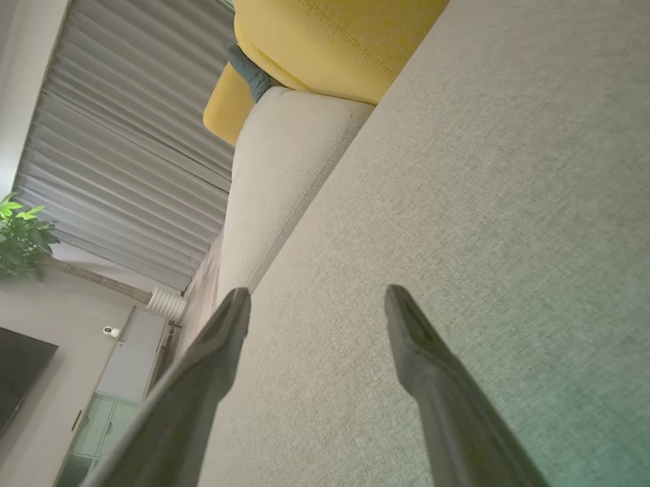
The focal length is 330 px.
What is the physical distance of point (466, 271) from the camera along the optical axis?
166 millimetres

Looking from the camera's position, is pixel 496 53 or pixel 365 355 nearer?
pixel 365 355

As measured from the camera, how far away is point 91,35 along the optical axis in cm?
303.6

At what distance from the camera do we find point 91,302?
318.3cm

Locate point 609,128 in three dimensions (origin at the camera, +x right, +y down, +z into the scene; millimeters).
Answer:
(118, -47, 142)

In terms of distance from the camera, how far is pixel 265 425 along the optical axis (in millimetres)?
249

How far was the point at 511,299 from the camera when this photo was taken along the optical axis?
0.14m

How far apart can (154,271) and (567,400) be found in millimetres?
4500

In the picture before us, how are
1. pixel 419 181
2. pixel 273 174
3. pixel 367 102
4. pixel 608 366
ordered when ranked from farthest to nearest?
1. pixel 273 174
2. pixel 367 102
3. pixel 419 181
4. pixel 608 366

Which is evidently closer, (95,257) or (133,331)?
(133,331)

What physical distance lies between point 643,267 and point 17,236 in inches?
156.47

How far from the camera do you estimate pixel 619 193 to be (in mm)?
128

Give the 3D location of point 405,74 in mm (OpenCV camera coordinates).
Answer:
(84, -178, 368)

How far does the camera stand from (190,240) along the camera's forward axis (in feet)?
13.01

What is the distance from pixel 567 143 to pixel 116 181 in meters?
4.19

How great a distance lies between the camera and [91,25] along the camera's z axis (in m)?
3.01

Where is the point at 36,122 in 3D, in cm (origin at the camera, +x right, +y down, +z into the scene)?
(-283.4, -120.1, 318.4)

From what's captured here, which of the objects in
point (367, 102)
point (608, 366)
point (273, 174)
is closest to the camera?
point (608, 366)

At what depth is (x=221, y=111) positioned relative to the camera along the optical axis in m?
2.63

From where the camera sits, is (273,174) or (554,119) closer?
(554,119)

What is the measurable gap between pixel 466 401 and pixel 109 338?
3.65m

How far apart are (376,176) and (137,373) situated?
113.83 inches

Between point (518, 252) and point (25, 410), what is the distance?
10.195 ft
